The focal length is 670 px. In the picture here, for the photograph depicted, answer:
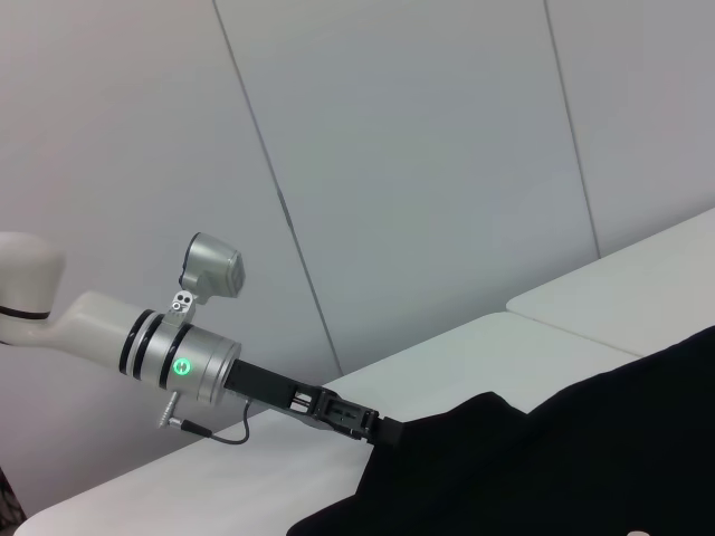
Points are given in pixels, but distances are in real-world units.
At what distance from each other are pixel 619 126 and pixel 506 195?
18.5 cm

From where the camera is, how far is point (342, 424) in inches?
21.49

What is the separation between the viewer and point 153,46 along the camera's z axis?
72.6 centimetres

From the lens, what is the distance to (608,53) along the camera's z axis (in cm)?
88.9

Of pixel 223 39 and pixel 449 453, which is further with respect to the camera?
pixel 223 39

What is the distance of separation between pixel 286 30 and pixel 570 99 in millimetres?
379

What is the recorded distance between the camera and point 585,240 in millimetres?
944

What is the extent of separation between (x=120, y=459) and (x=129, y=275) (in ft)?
0.720

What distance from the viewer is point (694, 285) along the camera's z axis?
2.459 ft

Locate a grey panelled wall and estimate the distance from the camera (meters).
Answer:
(425, 168), 0.849 meters

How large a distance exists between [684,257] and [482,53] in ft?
1.153

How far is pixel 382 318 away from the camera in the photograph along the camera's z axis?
0.877 meters

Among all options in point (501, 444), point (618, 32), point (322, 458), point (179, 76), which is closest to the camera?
point (501, 444)

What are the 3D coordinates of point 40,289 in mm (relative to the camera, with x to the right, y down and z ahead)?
(-248, 15, 525)

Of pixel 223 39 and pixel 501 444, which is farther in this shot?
pixel 223 39

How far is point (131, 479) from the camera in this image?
2.332 ft

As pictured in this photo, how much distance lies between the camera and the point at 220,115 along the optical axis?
0.762 meters

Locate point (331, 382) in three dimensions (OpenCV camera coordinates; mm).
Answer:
(-38, 132, 796)
